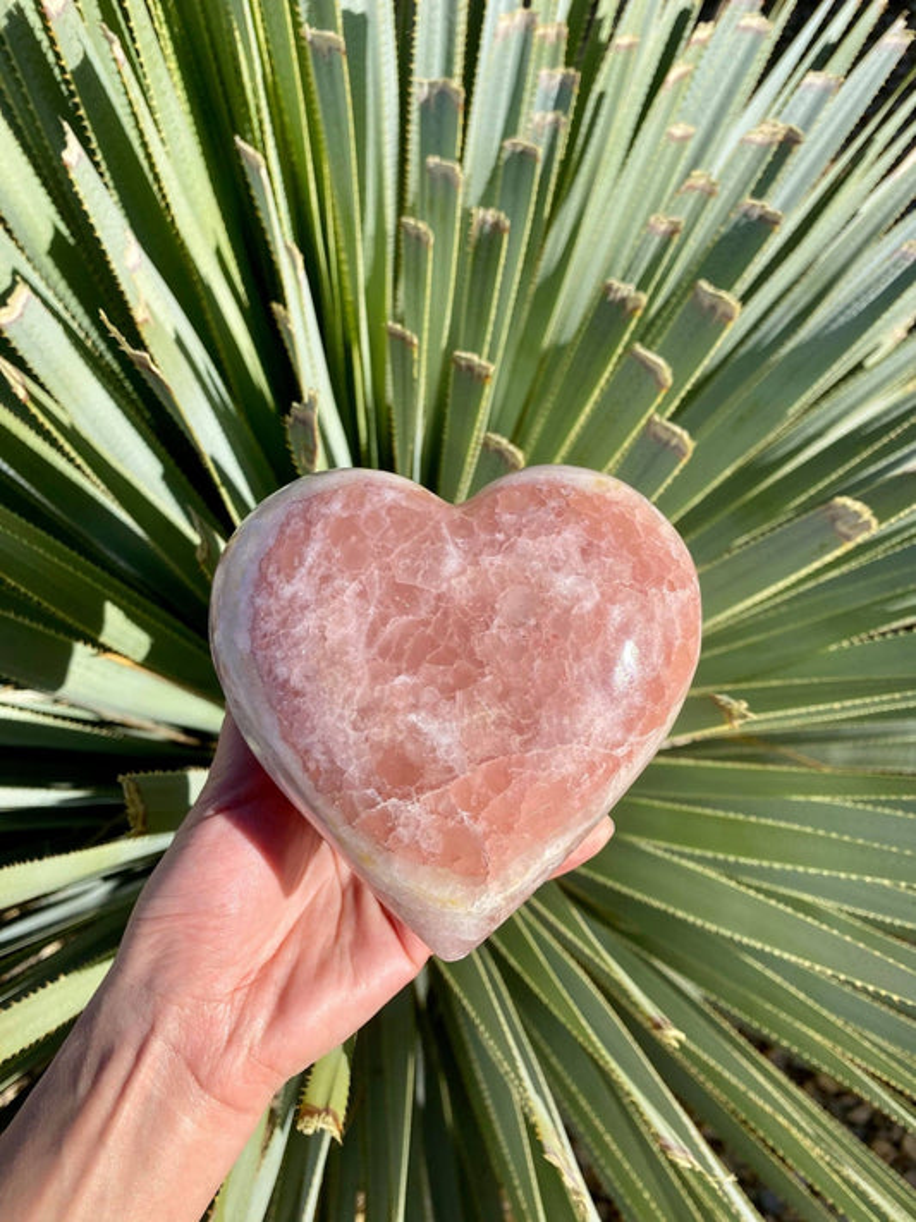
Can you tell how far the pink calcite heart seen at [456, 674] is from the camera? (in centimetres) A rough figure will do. The pink calcite heart seen at [456, 674] sits about 43 centimetres away.
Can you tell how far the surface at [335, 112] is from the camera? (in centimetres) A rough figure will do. The surface at [335, 112] sits about 54 centimetres away.
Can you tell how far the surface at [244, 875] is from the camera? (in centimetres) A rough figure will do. The surface at [244, 875] sits about 48 centimetres away.
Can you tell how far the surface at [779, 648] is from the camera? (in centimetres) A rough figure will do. The surface at [779, 648] sits about 57 centimetres away.
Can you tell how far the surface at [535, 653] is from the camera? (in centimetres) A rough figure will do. The surface at [535, 653] sits about 44 centimetres away.
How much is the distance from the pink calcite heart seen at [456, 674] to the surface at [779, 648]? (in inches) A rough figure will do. roughly 7 inches
